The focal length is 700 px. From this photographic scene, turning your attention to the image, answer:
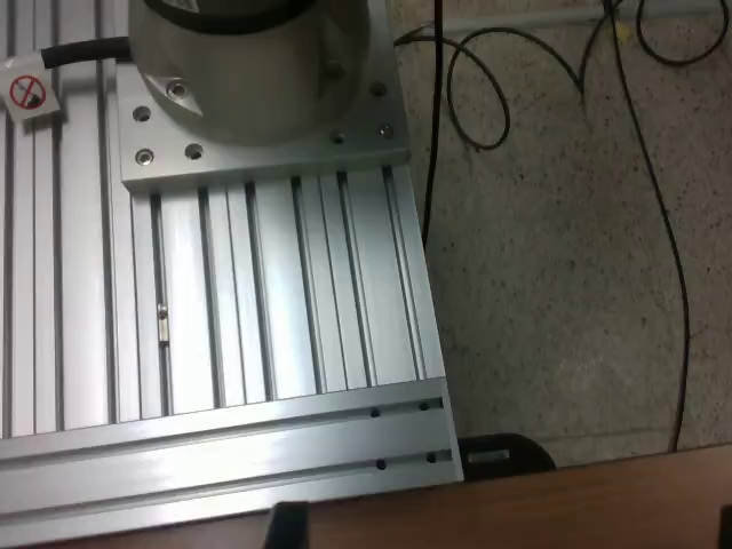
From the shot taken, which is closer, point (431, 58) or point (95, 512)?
point (95, 512)

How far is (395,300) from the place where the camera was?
1.406 ft

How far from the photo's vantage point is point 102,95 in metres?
0.470

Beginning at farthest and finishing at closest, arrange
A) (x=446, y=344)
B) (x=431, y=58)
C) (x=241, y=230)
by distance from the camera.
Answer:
(x=431, y=58)
(x=446, y=344)
(x=241, y=230)

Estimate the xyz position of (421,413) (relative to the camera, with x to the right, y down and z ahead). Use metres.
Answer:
(0.033, 0.080, 0.410)

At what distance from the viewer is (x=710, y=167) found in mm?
1319

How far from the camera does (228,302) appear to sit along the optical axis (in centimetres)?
42.7

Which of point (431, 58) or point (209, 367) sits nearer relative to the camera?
point (209, 367)

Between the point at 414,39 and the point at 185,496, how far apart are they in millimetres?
1127

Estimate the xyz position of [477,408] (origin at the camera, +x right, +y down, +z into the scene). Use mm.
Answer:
(189, 223, 1178)

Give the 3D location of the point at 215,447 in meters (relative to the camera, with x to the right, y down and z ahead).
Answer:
(-0.085, 0.097, 0.400)

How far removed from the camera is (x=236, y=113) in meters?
0.408

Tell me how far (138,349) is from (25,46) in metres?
0.231

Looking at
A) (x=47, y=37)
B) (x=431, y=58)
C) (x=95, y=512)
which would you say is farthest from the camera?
(x=431, y=58)

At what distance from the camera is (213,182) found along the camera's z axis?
0.441 meters

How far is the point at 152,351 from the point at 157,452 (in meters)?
0.059

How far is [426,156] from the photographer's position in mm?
1308

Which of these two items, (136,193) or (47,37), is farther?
(47,37)

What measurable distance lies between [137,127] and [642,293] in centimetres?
103.1

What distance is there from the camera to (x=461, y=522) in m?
0.449

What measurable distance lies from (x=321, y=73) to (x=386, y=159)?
0.069m

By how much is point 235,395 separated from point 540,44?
1.173 meters

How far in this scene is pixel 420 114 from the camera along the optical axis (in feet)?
4.373
